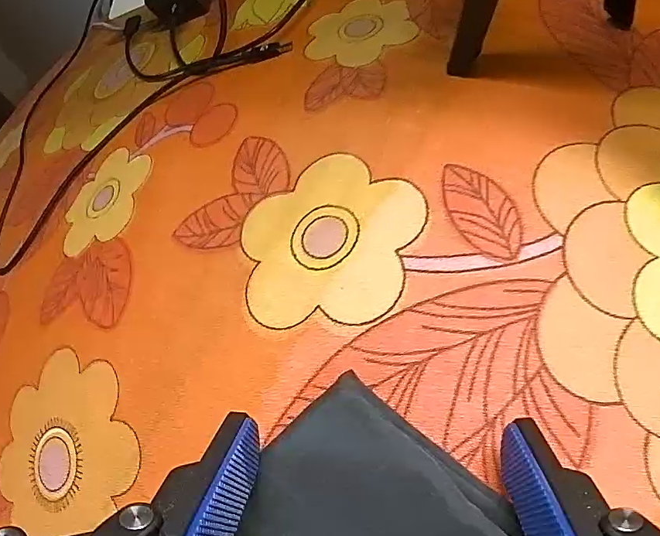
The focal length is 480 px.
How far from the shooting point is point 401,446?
0.118 m

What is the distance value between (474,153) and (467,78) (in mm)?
45

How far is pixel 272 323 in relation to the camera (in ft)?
0.553

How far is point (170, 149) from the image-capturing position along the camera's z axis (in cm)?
24.3

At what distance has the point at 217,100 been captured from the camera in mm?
250

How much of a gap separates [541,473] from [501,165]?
0.118 metres

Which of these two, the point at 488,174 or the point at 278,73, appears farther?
the point at 278,73

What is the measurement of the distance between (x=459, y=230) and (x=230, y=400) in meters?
0.099

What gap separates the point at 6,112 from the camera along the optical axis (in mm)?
1372

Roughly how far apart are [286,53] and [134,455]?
21.5 cm

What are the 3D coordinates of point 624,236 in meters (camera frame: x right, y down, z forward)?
(0.099, -0.012, 0.139)

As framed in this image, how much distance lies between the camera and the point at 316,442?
127 mm

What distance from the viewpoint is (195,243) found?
0.661 feet

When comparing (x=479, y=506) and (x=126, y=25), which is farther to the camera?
(x=126, y=25)

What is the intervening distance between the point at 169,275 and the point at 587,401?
167 millimetres

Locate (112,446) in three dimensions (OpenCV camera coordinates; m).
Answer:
(-0.089, 0.070, 0.169)

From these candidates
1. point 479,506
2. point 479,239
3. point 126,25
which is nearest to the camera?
point 479,506

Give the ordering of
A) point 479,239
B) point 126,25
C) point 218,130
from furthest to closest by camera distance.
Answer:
point 126,25
point 218,130
point 479,239

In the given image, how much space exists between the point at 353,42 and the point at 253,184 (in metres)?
0.098

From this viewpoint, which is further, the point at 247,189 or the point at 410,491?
the point at 247,189

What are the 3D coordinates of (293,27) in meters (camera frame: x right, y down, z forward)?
(-0.024, -0.145, 0.262)

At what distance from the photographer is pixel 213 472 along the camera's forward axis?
0.299 ft

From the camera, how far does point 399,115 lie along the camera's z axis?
19.6cm
